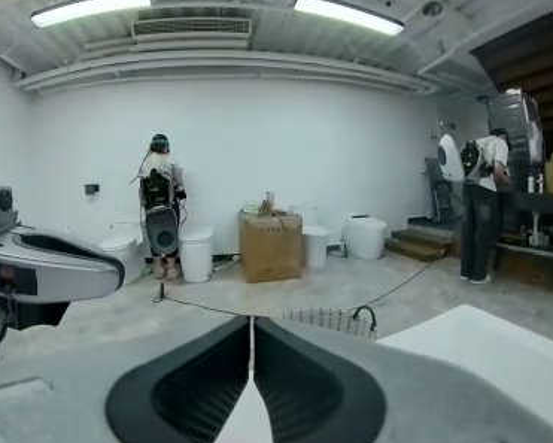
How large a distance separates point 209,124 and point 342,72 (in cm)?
191.9

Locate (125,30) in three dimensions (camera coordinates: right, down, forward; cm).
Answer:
(-169.3, -220.5, 173.9)

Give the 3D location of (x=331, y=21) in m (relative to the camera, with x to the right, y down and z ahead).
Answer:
(0.704, -2.303, 2.061)

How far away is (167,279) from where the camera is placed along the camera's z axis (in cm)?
221.5

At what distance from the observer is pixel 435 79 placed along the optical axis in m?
2.774

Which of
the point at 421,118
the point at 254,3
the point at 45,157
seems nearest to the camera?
the point at 254,3

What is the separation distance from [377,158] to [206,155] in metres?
2.512

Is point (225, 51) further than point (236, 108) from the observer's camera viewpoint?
No

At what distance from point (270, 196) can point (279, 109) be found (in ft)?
4.075

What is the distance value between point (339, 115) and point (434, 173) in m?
1.941

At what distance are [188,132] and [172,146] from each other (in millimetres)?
283

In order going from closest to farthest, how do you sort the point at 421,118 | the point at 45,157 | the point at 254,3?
the point at 254,3, the point at 45,157, the point at 421,118

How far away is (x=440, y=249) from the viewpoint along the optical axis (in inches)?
102.22

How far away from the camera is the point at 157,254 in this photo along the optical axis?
2.227m

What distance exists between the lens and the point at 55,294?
4.33 inches

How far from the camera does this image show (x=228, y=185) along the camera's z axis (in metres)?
2.779

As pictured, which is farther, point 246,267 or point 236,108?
point 236,108

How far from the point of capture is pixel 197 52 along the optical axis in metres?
2.038

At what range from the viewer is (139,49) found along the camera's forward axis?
6.035 feet

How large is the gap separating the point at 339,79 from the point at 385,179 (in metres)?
1.643

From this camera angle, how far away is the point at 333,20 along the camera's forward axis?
2.035 meters

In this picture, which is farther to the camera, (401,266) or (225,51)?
(401,266)

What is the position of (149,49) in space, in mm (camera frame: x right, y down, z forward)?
(-1381, -1918, 1877)
